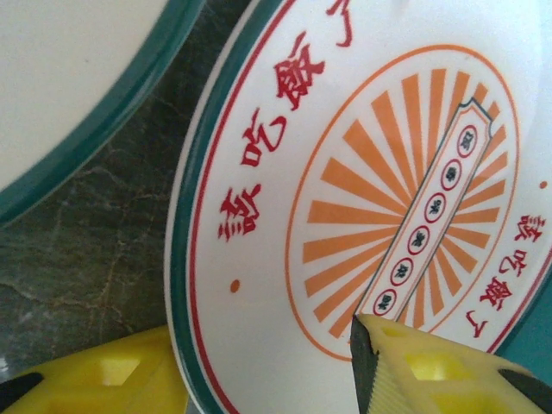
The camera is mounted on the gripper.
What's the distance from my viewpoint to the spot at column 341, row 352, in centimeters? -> about 11.8 centimeters
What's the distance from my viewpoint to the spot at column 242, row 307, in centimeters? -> about 8.5 centimeters
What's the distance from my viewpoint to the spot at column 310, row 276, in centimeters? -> about 10.0 centimeters
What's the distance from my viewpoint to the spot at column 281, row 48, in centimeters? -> about 6.5 centimeters
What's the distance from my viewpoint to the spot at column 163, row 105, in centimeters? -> about 7.2 centimeters
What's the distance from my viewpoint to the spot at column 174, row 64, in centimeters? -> about 7.0 centimeters
